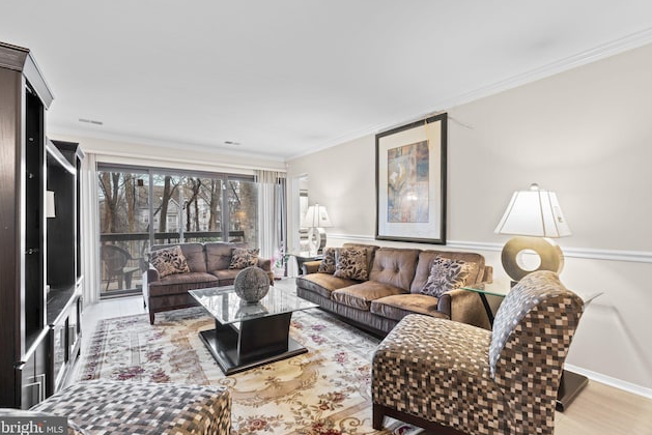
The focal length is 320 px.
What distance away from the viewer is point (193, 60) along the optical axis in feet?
8.19

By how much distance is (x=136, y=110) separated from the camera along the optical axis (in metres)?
3.59

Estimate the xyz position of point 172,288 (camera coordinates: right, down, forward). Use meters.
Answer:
(-1.82, 0.84, 3.76)

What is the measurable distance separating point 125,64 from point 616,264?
4.02 meters

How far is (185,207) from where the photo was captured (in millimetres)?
5498

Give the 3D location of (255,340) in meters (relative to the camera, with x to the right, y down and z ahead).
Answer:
(-0.59, 1.03, 2.66)

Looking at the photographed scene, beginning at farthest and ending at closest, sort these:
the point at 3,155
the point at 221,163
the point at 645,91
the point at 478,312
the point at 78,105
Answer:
1. the point at 221,163
2. the point at 78,105
3. the point at 478,312
4. the point at 645,91
5. the point at 3,155

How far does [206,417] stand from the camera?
4.16 feet

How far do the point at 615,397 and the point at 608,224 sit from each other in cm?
118

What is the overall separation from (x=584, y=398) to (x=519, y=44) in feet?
8.15

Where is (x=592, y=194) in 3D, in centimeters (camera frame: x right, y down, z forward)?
(201, -18, 239)

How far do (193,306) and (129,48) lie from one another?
2.82m

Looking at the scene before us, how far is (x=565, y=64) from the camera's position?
2495 mm

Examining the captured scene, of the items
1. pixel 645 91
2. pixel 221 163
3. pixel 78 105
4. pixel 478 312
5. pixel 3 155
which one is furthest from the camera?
pixel 221 163

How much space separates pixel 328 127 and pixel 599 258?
10.6 ft

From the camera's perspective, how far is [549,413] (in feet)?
4.57

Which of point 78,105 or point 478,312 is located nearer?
point 478,312

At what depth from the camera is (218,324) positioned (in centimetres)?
311

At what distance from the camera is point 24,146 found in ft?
4.51

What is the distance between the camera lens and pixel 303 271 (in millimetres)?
4435

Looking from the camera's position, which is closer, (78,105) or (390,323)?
(390,323)

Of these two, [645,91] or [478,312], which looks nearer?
[645,91]

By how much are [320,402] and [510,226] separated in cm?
183
